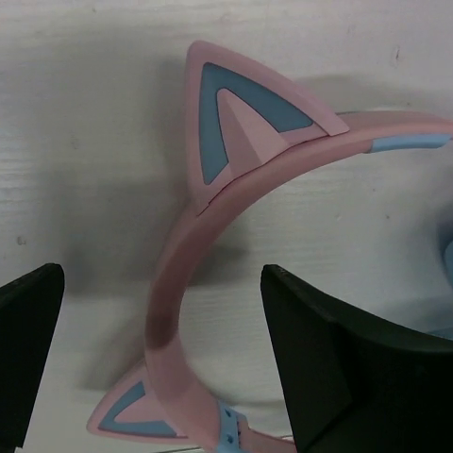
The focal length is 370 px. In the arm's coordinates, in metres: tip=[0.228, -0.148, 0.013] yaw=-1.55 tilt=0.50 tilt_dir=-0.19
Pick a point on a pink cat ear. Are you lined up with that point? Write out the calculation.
Pink cat ear: at (129, 414)
Spot straight below the gripper: (160, 271)
Gap right in the picture: about -0.017 m
Gap up in the picture: about -0.076 m
Picture right, in the arm's axes = (cos(yaw), sin(yaw)) = (cos(-1.55), sin(-1.55)) = (0.021, -1.000)
Picture up, in the arm's axes = (-sin(yaw), cos(yaw)) = (1.000, 0.021)
Move = gap right * picture right + gap up * picture up = -0.017 * (0.021, -1.000) + (-0.076) * (1.000, 0.021) = (-0.076, 0.015) m
Target = tip + move = (0.228, -0.148) + (-0.076, 0.015) = (0.152, -0.133) m
Length of the move = sqrt((-0.076)^2 + 0.015^2) = 0.077 m
Lined up (within 0.02 m)? 0.077 >= 0.02, so no
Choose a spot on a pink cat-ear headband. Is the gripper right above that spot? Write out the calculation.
Pink cat-ear headband: at (260, 131)
Spot straight below the gripper: (160, 271)
Gap right in the picture: about 0.030 m
Gap up in the picture: about 0.056 m
Picture right, in the arm's axes = (cos(yaw), sin(yaw)) = (cos(-1.55), sin(-1.55)) = (0.021, -1.000)
Picture up, in the arm's axes = (-sin(yaw), cos(yaw)) = (1.000, 0.021)
Move = gap right * picture right + gap up * picture up = 0.030 * (0.021, -1.000) + 0.056 * (1.000, 0.021) = (0.057, -0.029) m
Target = tip + move = (0.228, -0.148) + (0.057, -0.029) = (0.285, -0.177) m
Length of the move = sqrt(0.057^2 + (-0.029)^2) = 0.064 m
Lined up (within 0.02 m)? 0.064 >= 0.02, so no
